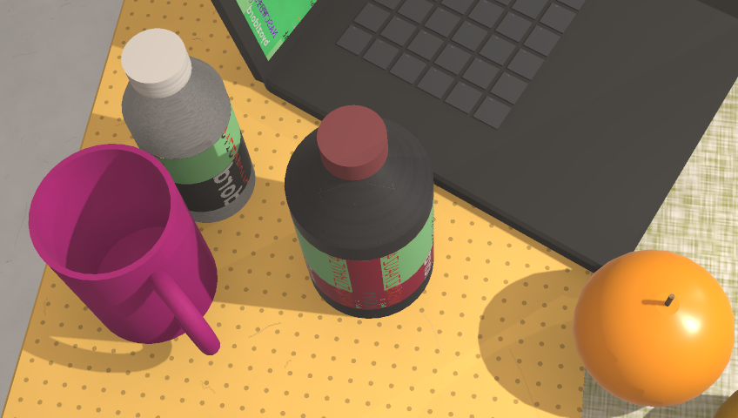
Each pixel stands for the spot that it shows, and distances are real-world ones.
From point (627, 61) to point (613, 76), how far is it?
0.013 m

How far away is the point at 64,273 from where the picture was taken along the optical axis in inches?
18.09

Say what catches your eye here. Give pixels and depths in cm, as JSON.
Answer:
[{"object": "mug", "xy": [114, 230], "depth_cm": 55.6}]

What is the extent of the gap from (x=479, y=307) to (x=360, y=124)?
6.09 inches

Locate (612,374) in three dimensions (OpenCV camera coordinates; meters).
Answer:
(0.114, 0.078, 0.474)

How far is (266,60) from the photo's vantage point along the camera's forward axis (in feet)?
1.938

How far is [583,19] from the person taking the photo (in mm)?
601

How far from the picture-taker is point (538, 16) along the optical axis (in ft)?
1.981

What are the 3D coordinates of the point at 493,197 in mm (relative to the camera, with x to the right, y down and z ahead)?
(69, -6, 556)

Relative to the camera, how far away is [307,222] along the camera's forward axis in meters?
0.458

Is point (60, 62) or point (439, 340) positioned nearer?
point (439, 340)

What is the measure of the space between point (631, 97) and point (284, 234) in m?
0.212

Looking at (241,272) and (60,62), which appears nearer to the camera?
(241,272)

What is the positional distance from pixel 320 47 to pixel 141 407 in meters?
0.232

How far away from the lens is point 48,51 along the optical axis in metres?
1.379

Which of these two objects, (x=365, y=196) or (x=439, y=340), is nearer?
(x=365, y=196)

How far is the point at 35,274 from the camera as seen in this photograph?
124.1cm

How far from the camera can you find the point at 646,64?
1.921ft
